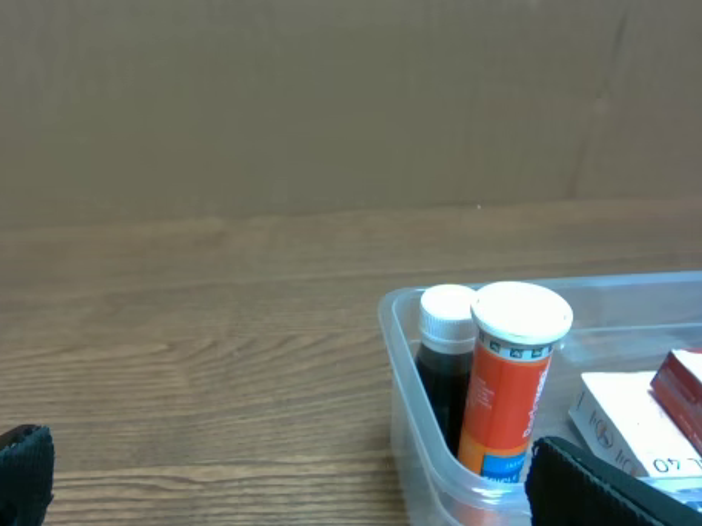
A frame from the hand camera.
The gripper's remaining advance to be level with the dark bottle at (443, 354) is 120 millimetres.
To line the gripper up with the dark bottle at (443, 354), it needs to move 71 millimetres to the right.
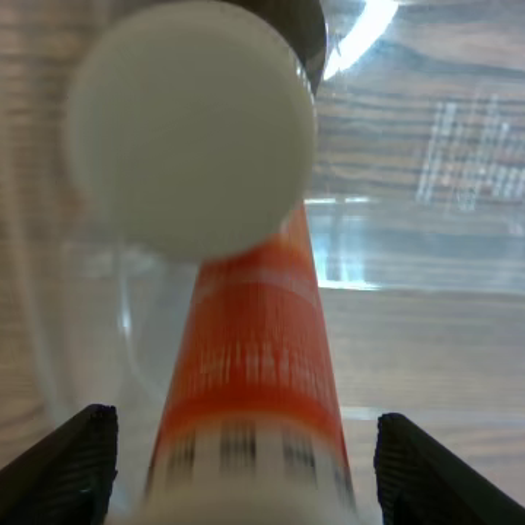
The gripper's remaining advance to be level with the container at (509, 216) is 99 millimetres.
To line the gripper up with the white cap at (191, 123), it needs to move 4 millimetres to the left.
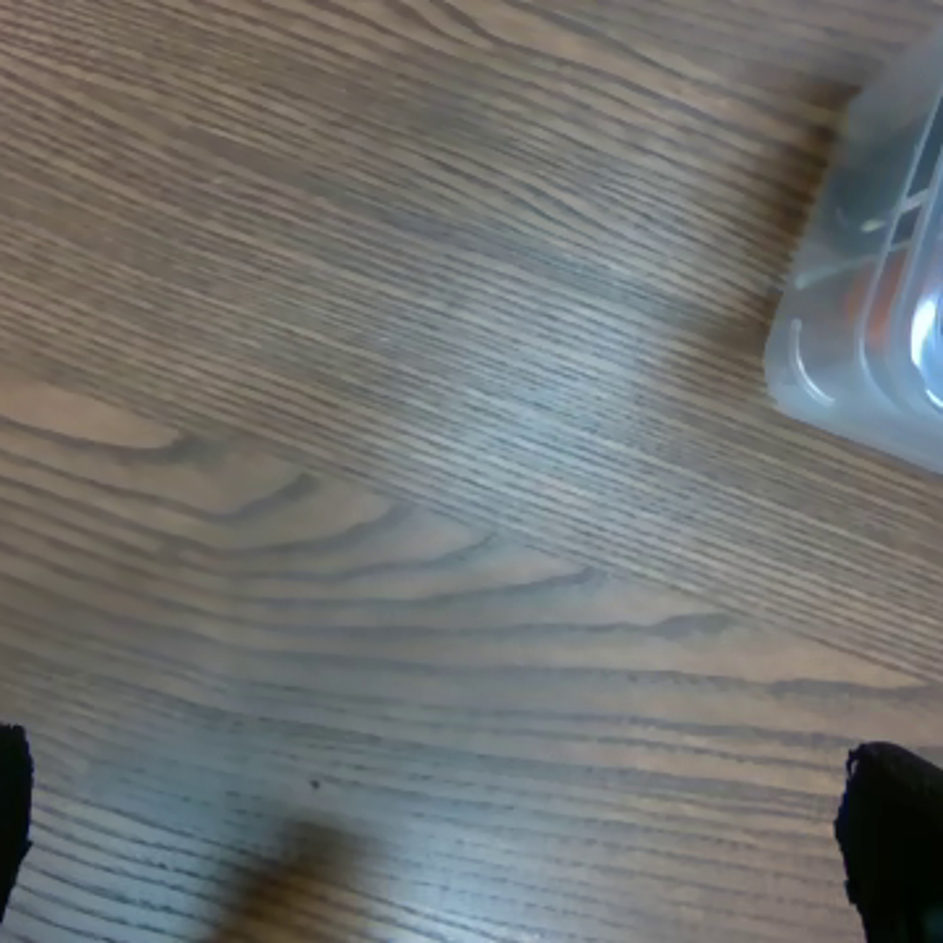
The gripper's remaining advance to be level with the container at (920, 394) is 95 millimetres.
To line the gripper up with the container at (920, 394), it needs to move 102 millimetres to the right.
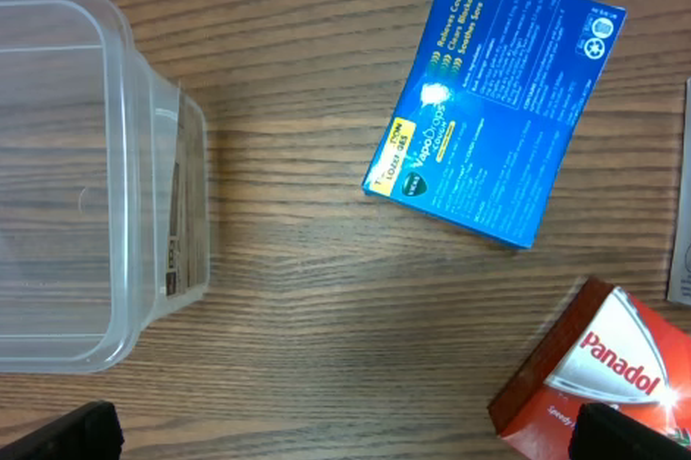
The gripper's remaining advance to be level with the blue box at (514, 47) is 158 millimetres.
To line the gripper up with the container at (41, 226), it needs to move 173 millimetres to the left.
